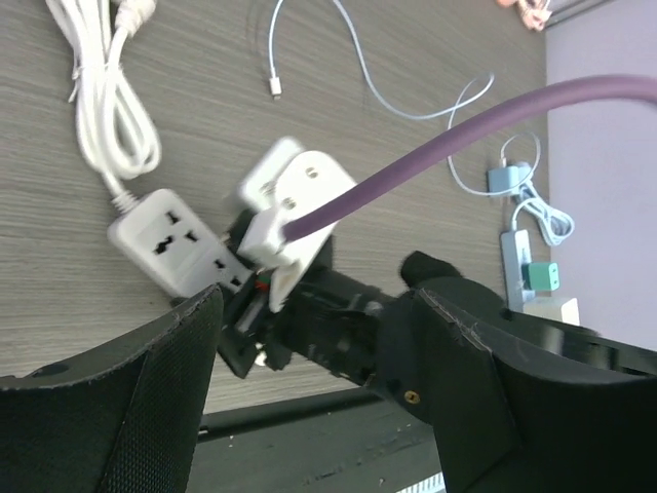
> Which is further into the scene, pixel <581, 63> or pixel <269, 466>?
That would be pixel <581, 63>.
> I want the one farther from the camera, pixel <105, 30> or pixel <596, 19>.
The more distant is pixel <596, 19>.
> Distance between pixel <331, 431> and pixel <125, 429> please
Best guess: 14.3 inches.
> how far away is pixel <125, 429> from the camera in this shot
Pixel <125, 429> sits about 3.0 inches away.
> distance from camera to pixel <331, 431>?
It's roughly 15.9 inches from the lens.
